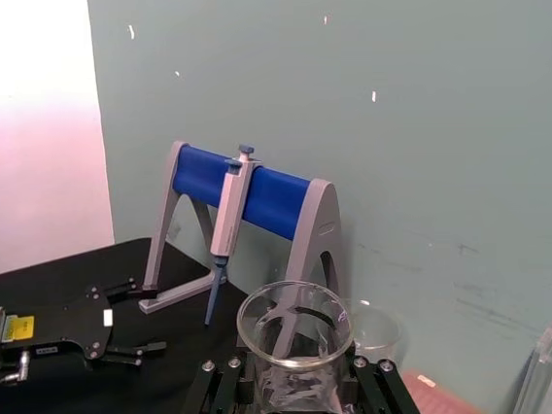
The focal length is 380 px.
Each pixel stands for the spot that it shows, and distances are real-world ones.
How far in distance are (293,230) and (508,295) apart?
0.735 feet

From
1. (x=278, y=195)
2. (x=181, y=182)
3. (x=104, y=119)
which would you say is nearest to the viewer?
(x=278, y=195)

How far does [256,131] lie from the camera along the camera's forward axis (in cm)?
59.1

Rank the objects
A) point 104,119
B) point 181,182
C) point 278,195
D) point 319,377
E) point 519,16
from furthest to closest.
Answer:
point 104,119 > point 181,182 > point 278,195 > point 519,16 > point 319,377

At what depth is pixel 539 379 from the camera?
360 millimetres

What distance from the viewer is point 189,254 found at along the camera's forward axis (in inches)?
32.42

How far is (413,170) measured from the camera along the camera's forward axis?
420 millimetres

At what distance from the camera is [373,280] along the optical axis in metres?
0.49

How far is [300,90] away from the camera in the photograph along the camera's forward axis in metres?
0.51

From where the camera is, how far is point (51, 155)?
975 mm

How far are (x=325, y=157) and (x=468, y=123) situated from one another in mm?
183

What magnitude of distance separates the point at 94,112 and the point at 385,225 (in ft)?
2.85

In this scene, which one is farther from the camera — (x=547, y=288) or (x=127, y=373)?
(x=127, y=373)

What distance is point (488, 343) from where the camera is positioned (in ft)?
1.30

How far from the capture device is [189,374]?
496mm

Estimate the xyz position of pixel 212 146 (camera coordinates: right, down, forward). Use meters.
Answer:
(-0.113, -0.108, 0.683)

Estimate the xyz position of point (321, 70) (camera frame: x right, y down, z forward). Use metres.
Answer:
(0.057, -0.171, 0.481)

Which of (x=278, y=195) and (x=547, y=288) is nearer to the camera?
(x=547, y=288)

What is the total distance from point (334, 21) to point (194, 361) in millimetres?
473

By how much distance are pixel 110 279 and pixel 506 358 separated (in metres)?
0.64

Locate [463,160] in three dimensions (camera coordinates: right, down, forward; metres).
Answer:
(0.186, -0.046, 0.379)

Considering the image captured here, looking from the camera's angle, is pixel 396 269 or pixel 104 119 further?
pixel 104 119

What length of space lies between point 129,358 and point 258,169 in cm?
25.0
